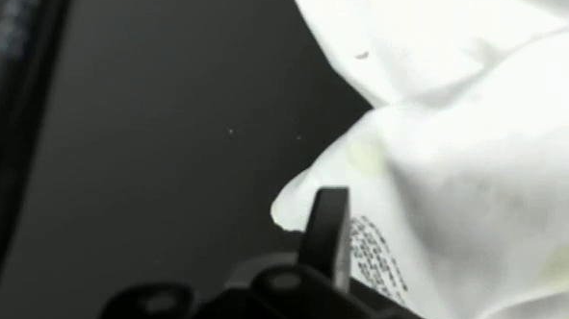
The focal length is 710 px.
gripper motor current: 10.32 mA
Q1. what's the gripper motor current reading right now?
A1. the gripper motor current is 10.32 mA.

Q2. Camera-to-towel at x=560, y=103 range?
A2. 176 mm

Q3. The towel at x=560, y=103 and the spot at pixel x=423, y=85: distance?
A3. 42 mm

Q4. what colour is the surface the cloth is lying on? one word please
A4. black

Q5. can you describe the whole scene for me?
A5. a crumpled white cloth with a few faint yellowish stains and some small dark printed text lies on the right side of a dark, smooth surface. black gripper parts poke in from the bottom, overlapping the cloth near the print. there's also a dark, blurry edge along the left side.

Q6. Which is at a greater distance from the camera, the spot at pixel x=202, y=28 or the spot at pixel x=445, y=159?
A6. the spot at pixel x=202, y=28

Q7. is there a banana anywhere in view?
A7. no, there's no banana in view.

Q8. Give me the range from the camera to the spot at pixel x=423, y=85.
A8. 203 mm

